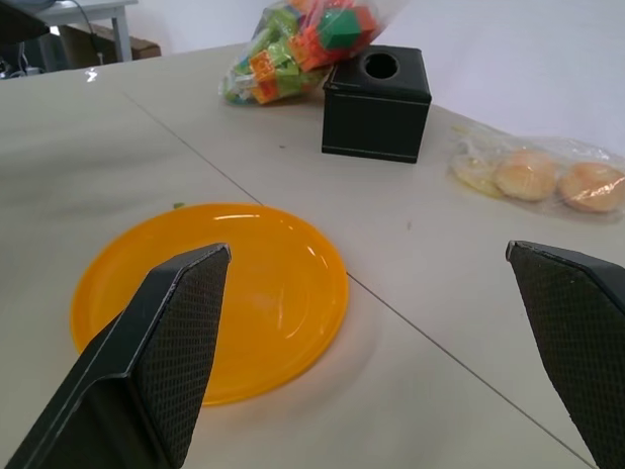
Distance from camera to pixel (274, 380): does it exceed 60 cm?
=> no
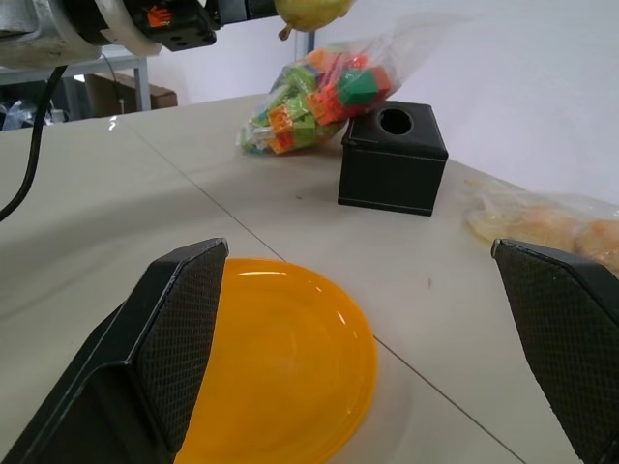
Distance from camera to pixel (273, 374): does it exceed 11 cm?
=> yes
